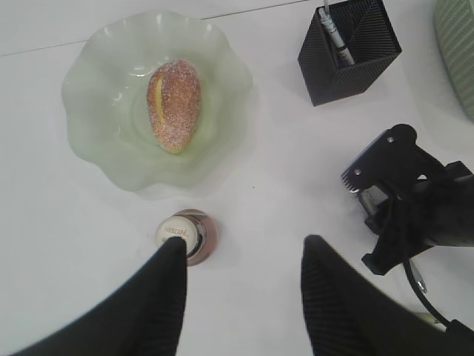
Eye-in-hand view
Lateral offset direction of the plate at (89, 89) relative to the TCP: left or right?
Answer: left
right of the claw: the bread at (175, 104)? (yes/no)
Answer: no
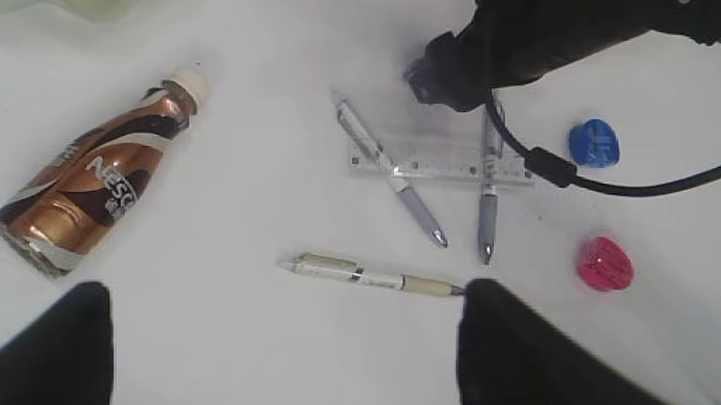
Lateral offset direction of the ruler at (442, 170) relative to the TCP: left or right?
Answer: right
